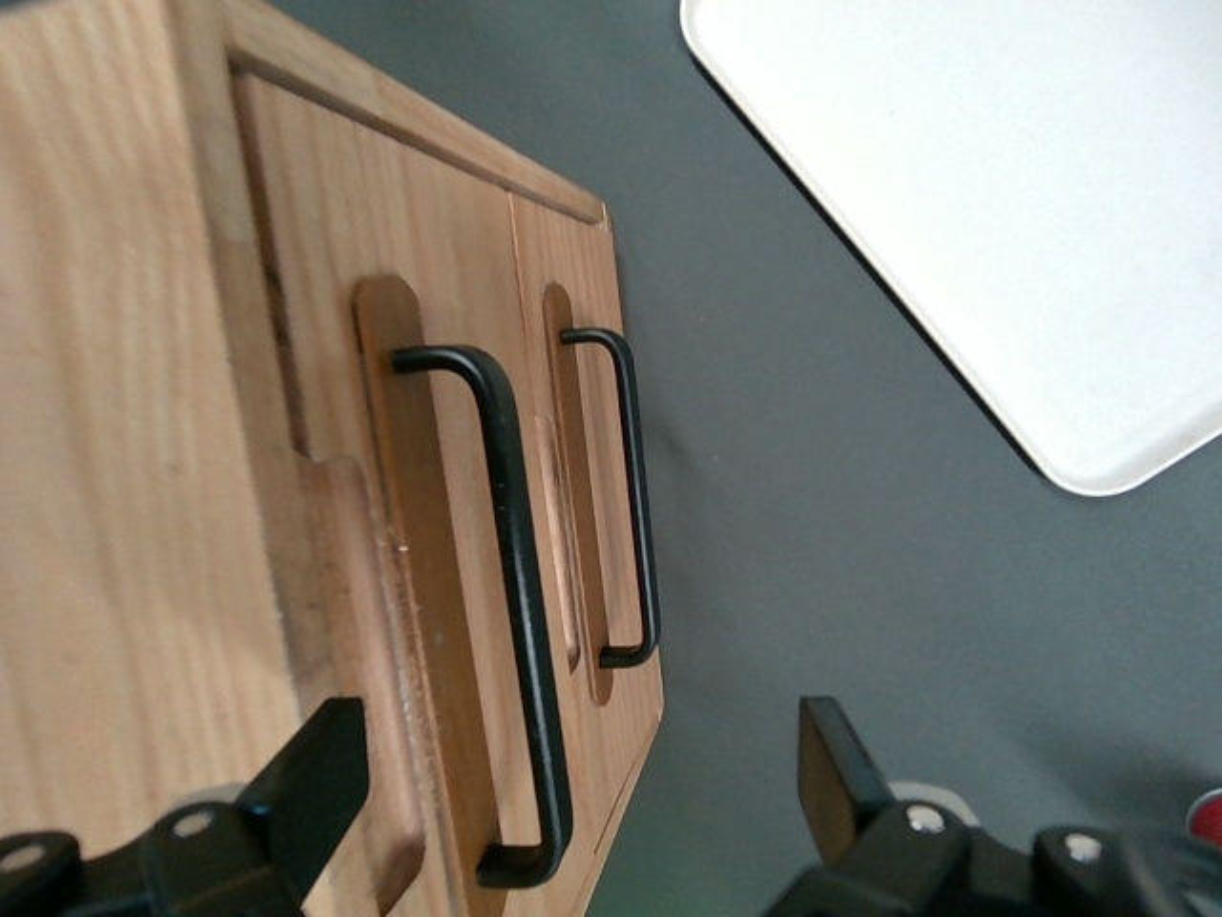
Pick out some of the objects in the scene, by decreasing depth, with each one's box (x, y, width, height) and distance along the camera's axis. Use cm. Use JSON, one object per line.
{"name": "white tray", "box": [682, 0, 540, 495], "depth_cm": 39.9}
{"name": "wooden cabinet", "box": [0, 0, 663, 915], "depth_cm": 17.5}

